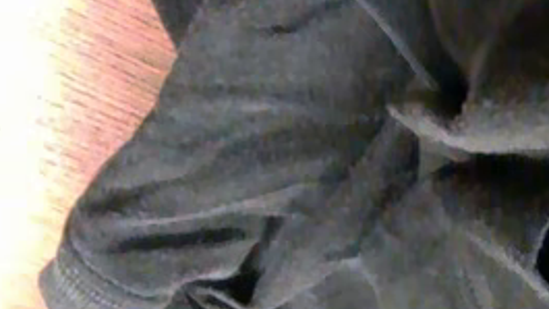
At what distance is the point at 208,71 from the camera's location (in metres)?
0.128

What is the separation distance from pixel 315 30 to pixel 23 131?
0.284 ft

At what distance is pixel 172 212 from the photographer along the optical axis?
0.477 ft

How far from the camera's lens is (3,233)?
0.667 ft

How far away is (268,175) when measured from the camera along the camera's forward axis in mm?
144

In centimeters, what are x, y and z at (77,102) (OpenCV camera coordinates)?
(-4.5, -1.2, 16.6)

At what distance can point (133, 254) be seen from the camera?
0.498 feet

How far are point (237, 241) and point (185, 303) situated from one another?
0.027 metres

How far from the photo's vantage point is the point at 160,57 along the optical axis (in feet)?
0.499

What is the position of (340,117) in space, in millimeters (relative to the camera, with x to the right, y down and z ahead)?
(14, -8, 138)

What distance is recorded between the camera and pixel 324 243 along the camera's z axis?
0.149 meters

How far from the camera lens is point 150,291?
0.155 metres

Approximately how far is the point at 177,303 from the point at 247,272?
0.064 ft

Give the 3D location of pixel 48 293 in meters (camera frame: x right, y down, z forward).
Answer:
(-0.048, 0.030, 0.158)

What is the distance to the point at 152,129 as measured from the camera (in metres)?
0.135

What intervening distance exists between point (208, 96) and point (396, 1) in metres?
0.041

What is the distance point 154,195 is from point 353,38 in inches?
2.06

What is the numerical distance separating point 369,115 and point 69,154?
8.0 centimetres
